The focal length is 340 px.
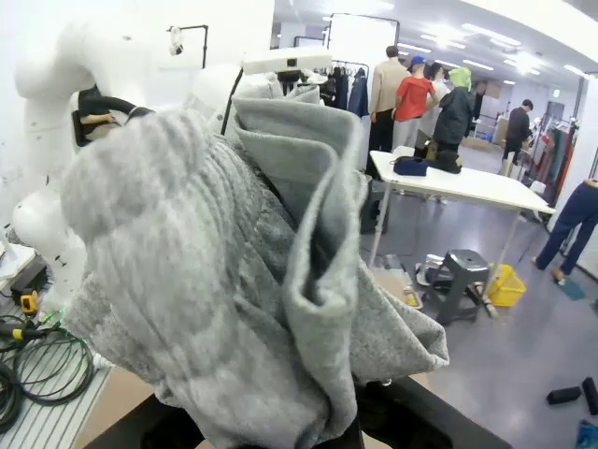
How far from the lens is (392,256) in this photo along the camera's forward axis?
8.699 ft

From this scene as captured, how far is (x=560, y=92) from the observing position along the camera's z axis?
4582mm

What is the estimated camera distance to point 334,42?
3.941 meters

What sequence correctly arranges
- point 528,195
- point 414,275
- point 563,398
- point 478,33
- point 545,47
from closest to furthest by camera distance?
point 563,398, point 528,195, point 414,275, point 545,47, point 478,33

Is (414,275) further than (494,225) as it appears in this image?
No

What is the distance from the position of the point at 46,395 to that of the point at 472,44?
6.884 metres

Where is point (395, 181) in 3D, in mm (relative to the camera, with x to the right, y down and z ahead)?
(493, -263, 1666)

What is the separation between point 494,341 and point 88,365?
218.7 centimetres

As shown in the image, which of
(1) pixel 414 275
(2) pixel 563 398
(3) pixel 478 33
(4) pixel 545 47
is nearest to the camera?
(2) pixel 563 398

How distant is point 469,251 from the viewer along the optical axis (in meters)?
2.035

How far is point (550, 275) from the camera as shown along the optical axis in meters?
2.618

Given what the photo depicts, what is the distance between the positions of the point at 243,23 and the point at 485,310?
12.020 feet

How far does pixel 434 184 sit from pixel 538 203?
2.458 ft

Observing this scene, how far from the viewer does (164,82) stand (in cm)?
241.3

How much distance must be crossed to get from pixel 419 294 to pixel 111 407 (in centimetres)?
216.7

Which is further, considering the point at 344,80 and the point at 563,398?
the point at 344,80

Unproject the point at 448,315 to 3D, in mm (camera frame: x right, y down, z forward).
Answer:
(967, 535, 1992)

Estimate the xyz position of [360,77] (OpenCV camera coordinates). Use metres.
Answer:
(0.741, -1.879, 3.757)

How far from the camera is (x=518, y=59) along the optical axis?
4640mm

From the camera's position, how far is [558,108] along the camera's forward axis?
184.90 inches

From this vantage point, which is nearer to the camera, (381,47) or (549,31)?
(549,31)

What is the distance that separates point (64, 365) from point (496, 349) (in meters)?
2.209

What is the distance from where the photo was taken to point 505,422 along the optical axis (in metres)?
1.313
